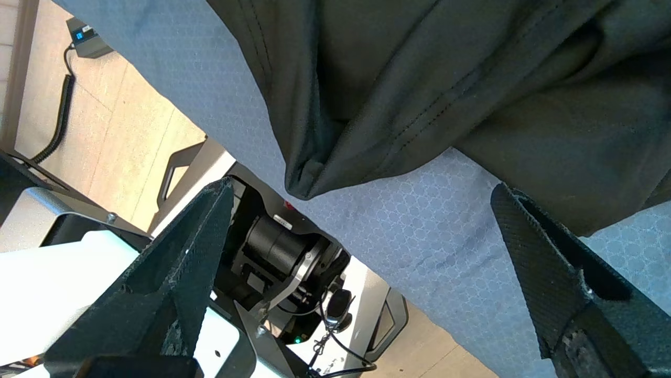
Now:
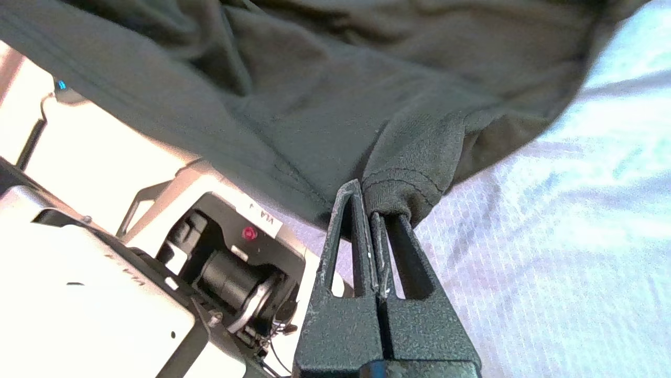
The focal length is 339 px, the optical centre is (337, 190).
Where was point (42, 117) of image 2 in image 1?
[69, 72]
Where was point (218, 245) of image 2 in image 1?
[260, 212]
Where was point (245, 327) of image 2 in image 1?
[297, 288]
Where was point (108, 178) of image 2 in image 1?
[144, 135]
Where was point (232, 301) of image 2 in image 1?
[280, 266]
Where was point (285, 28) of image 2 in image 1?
out of view
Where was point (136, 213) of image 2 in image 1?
[173, 178]
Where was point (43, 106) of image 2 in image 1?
[67, 59]
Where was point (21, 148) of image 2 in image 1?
[58, 107]
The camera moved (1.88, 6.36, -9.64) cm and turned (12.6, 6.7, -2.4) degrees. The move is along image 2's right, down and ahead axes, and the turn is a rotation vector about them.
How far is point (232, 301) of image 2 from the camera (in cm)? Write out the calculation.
In image 1: (280, 266)
Lens distortion: small
Corrected for the turn = (280, 266) rotated by (-12.6, -6.7, 2.4) degrees = (227, 350)
Parallax in y = 350 - 301 = 49 px
Pixels from centre = 350 - 190 = 160 px
Depth = (focal length * move down - pixels from centre * move ahead) / parallax = (339 * 6.36 - 160 * (-9.64)) / 49 = (2156.04 - (-1542.4)) / 49 = 3698.44 / 49 = 75.5 cm
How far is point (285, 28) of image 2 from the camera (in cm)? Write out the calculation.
In image 1: out of view, so can't triangulate
Depth ~ 24.3 cm
